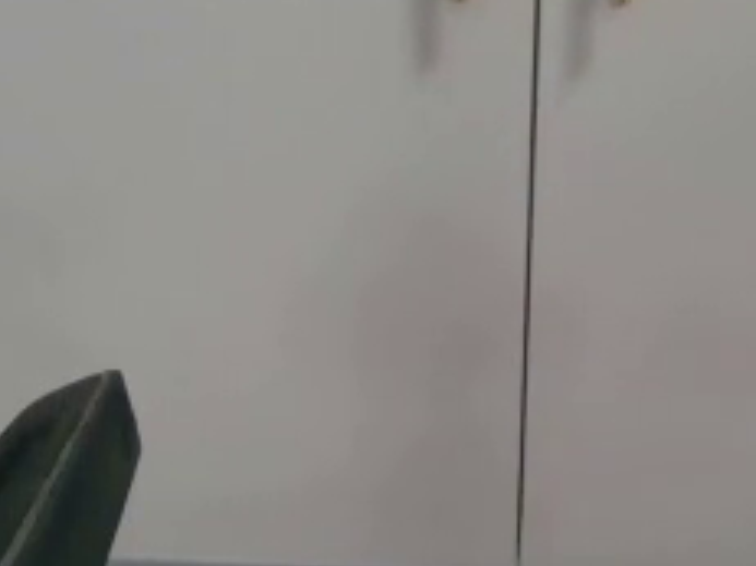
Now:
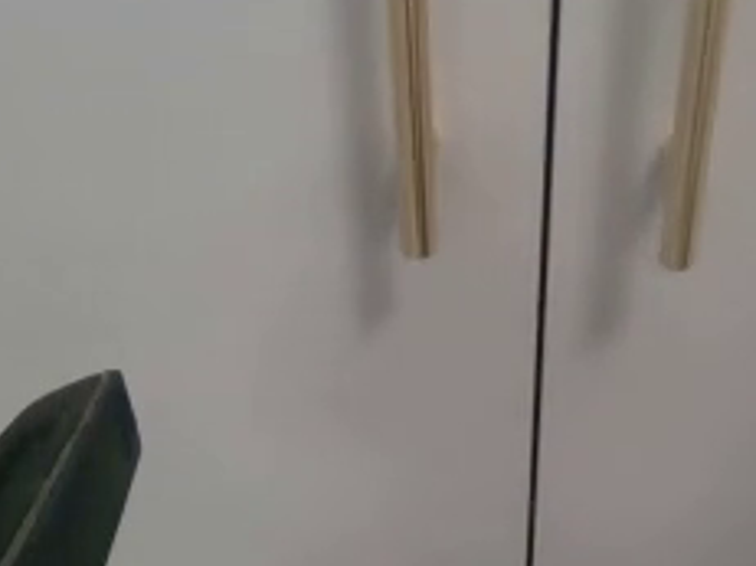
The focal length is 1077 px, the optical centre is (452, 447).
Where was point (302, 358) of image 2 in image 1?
[382, 90]
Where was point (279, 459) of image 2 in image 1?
[362, 172]
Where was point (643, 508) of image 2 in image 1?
[602, 211]
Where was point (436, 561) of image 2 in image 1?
[463, 257]
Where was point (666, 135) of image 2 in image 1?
out of view
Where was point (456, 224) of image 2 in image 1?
out of view
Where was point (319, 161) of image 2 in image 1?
out of view
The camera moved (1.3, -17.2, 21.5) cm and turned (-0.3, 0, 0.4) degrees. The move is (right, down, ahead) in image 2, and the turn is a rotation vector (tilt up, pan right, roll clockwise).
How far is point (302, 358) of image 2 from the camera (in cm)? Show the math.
In image 1: (382, 90)
Lens distortion: small
With the camera's turn undone = (382, 90) rotated by (0.3, 0, -0.4) degrees = (379, 84)
Parallax in y = 84 − 358 = -274 px
Pixels from centre = 84 − 447 = -363 px
Depth = (focal length × move down − pixels from centre × move ahead) / parallax = (1077 × (-17.2) − (-363) × 21.5) / (-274) = (-18524.4 − (-7804.5)) / (-274) = -10719.9 / (-274) = 39.1 cm
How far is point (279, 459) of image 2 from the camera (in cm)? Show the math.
In image 1: (362, 172)
Lens distortion: small
With the camera's turn undone = (362, 172) rotated by (0.3, 0, -0.4) degrees = (360, 167)
Parallax in y = 167 − 459 = -292 px
Pixels from centre = 167 − 447 = -280 px
Depth = (focal length × move down − pixels from centre × move ahead) / parallax = (1077 × (-17.2) − (-280) × 21.5) / (-292) = (-18524.4 − (-6020)) / (-292) = -12504.4 / (-292) = 42.8 cm
